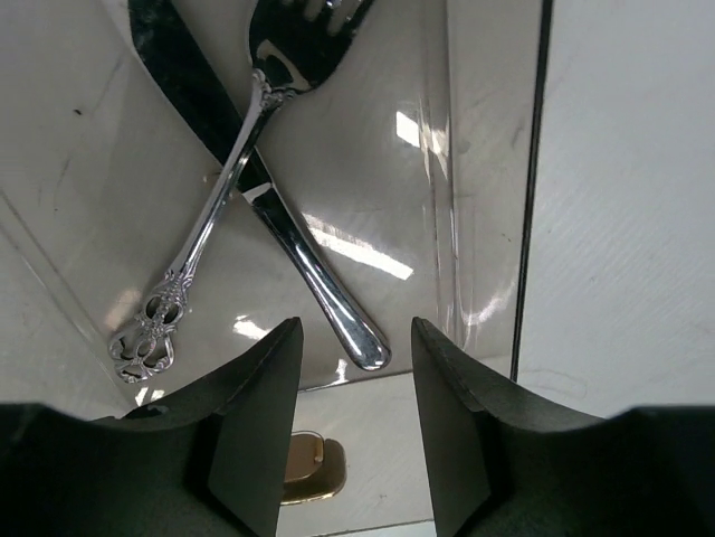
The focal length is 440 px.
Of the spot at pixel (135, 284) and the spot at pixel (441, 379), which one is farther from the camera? The spot at pixel (135, 284).
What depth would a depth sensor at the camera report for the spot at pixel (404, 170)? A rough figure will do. 0.15 m.
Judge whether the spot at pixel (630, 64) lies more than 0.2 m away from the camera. No.
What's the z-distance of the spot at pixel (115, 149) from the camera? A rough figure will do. 0.13 m.
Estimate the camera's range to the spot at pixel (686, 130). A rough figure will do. 0.15 m.
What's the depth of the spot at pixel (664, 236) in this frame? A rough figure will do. 0.17 m.
